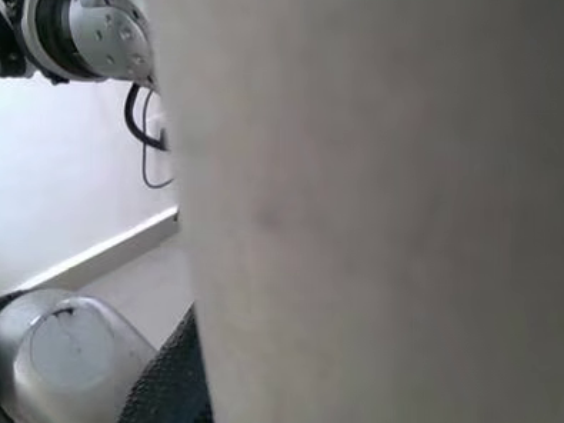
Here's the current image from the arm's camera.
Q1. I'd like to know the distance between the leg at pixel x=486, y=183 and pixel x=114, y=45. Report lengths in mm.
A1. Roughly 329 mm.

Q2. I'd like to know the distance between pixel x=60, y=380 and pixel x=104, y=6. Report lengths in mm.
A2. Roughly 222 mm.

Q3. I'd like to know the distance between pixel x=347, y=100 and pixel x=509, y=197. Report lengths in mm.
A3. Roughly 15 mm.

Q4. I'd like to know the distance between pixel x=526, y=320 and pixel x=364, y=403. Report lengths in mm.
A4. Roughly 17 mm.

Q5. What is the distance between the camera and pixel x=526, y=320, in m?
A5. Roughly 0.048 m.

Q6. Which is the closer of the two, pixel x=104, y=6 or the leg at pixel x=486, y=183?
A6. The leg at pixel x=486, y=183.

